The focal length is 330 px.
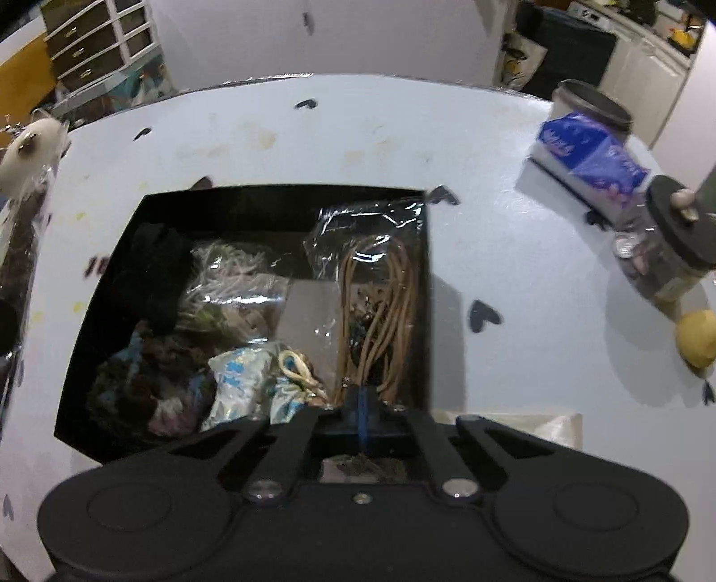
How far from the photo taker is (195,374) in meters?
0.16

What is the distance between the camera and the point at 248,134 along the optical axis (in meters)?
0.33

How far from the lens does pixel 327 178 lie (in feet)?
0.94

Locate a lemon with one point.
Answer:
(698, 336)

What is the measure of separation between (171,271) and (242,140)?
22.0 cm

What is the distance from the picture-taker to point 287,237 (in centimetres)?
22.5

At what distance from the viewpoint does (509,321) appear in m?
0.22

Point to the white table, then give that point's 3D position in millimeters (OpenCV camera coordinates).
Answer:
(358,134), at (-7, -186, 318)

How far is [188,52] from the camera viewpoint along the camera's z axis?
768 mm

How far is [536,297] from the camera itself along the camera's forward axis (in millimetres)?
227

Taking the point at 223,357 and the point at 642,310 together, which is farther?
the point at 642,310

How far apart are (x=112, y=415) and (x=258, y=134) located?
12.68 inches

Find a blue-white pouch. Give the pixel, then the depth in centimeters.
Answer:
[242, 385], 15.5 centimeters

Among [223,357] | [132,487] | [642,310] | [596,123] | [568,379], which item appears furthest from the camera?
[596,123]

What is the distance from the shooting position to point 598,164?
23.6 centimetres

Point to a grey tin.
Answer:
(591, 105)

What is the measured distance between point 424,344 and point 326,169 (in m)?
0.22

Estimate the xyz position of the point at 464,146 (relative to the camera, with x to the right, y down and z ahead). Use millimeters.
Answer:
(104, -173, 309)

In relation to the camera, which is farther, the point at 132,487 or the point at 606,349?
the point at 606,349

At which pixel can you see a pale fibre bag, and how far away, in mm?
(228,278), 199 mm

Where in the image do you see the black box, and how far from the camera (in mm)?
(138,257), 167 mm

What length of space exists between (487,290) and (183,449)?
8.50 inches

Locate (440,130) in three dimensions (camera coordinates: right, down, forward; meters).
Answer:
(0.082, -0.198, 0.322)
